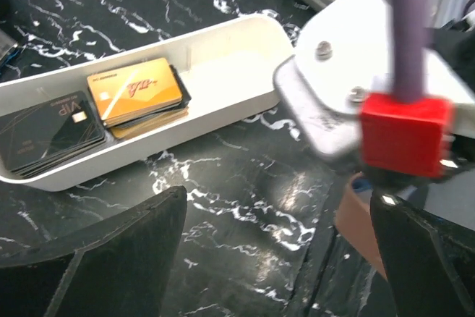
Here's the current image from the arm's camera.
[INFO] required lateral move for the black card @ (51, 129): left
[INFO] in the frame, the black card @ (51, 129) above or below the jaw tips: above
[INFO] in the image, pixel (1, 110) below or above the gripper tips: above
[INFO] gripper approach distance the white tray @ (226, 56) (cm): 30.6
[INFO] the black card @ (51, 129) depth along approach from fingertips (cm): 13.6
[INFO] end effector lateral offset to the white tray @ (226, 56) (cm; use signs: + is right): -7.5
